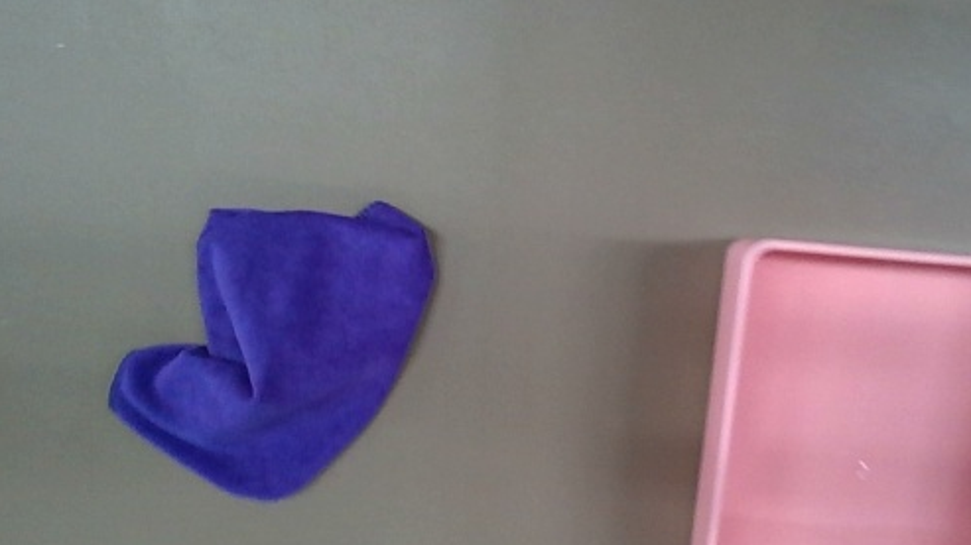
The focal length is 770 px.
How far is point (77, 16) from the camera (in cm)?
43.7
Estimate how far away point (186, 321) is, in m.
0.491
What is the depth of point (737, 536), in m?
0.534
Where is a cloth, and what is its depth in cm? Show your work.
Pixel: (312, 296)
Edges: (198, 282), (386, 394)
Size in the image = √((386 − 198)² + (394 − 282)²) = 219 px
Actual size ≈ 13.3 cm
Depth = focal length × actual size ÷ size in the image = 770 × 13.3 ÷ 219 = 46.8 cm
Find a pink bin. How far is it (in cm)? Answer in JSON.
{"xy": [934, 423], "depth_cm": 51.2}
